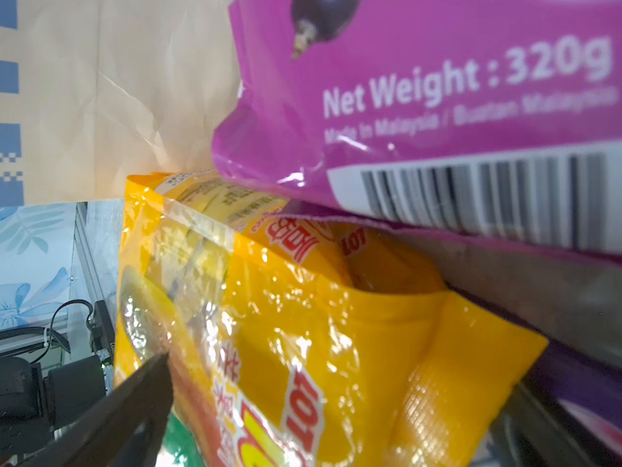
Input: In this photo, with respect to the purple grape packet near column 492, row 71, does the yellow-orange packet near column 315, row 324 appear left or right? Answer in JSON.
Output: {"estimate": "left"}
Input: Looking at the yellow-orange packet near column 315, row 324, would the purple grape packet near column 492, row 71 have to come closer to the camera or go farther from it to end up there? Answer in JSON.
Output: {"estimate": "farther"}
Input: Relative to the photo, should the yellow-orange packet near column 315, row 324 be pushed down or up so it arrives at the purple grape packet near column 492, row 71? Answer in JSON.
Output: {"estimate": "up"}
